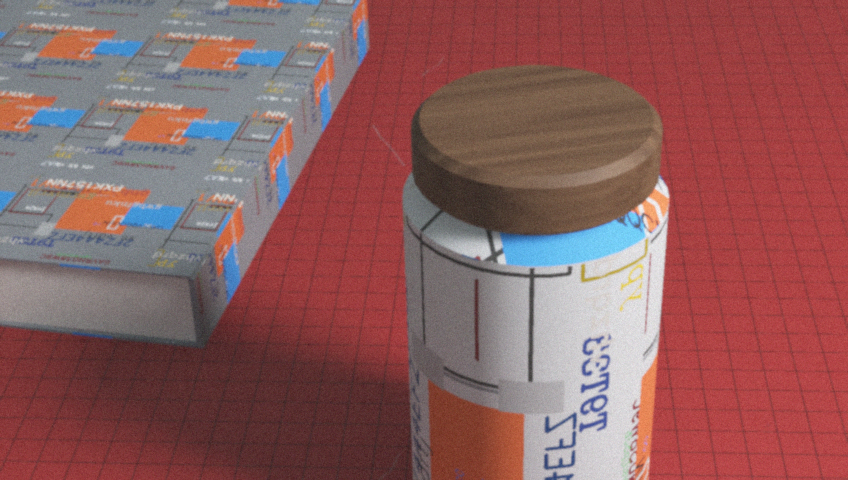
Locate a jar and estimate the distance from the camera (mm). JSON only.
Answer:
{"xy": [534, 276], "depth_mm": 323}

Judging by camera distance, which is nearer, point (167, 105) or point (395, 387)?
point (395, 387)

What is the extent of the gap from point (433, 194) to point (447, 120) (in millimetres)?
19

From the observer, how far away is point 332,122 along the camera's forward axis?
58.5 centimetres

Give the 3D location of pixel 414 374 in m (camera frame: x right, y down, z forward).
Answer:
(-0.002, 0.033, 0.364)

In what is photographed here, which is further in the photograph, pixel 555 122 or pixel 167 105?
pixel 167 105

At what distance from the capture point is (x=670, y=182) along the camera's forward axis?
1.771 ft

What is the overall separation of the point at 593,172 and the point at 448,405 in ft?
0.235

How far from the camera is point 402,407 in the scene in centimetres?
43.6

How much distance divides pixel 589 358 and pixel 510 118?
0.057m

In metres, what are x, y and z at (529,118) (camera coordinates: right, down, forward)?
(0.024, -0.027, 0.336)

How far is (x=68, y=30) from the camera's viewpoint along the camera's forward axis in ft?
1.967

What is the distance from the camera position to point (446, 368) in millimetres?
347

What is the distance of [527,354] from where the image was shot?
1.097ft

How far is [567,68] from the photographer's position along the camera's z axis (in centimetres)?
35.6

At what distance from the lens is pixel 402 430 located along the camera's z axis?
1.401ft

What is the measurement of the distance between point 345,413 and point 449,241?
0.395 feet

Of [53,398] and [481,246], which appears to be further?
[53,398]
